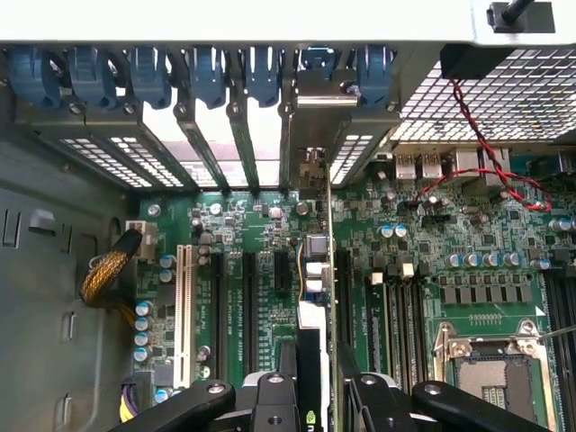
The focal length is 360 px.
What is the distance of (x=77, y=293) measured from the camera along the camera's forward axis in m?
0.18

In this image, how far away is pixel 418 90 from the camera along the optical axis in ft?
0.51

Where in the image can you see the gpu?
(310, 356)

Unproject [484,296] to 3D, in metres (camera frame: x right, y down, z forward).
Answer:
(0.129, 0.050, 0.230)

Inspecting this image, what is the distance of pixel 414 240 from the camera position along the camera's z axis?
0.24 m

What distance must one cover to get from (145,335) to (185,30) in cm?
18.3

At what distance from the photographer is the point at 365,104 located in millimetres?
136

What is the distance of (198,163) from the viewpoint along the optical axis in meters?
0.19

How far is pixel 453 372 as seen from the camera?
0.743 feet

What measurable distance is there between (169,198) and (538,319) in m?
0.26

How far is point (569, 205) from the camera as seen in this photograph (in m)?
0.25

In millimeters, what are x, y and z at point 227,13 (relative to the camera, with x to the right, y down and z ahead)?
(-17, -58, 98)

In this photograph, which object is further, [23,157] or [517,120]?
[517,120]

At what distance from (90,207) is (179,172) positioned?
5.1cm

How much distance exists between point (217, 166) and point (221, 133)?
0.04 meters

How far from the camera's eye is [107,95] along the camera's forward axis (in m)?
0.13

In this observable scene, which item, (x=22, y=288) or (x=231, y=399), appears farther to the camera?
(x=22, y=288)

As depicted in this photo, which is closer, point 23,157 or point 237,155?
point 23,157

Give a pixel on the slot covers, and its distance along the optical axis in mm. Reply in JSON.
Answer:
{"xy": [160, 164], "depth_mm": 188}
